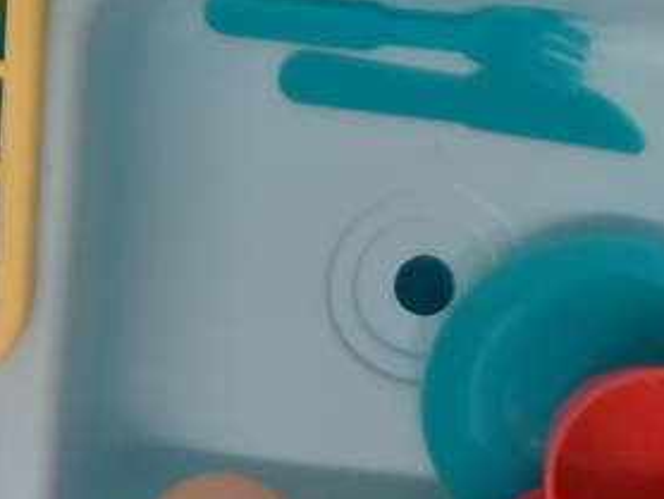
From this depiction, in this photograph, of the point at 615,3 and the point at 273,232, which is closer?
the point at 615,3

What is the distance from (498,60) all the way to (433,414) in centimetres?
10.4

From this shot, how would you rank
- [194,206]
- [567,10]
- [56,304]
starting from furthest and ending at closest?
[194,206] > [567,10] > [56,304]

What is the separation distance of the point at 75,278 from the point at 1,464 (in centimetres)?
5.4

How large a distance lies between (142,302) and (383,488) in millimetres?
93

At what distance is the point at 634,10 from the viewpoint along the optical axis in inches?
15.58

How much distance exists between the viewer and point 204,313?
438mm

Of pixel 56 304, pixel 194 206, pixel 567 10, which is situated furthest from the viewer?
pixel 194 206

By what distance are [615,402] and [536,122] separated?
0.278 ft

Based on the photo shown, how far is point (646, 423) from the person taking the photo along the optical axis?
434mm

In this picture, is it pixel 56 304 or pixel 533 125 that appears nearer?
pixel 56 304

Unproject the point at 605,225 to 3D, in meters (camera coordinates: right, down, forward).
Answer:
(0.080, -0.007, 0.438)

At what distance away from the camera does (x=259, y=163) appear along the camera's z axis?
434 millimetres

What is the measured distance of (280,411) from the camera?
1.454 ft

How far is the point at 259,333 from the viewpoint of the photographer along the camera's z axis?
0.440 meters

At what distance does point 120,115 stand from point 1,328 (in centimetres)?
7.9

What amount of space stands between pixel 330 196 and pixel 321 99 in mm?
29

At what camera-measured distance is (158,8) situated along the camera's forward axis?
1.360 feet

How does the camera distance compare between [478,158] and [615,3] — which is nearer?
[615,3]

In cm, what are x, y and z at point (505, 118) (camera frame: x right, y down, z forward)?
(5.0, -3.8, 43.1)

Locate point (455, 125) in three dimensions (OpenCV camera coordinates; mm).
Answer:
(36, -36, 433)

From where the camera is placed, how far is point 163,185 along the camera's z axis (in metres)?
0.433

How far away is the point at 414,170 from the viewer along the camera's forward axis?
0.436 m
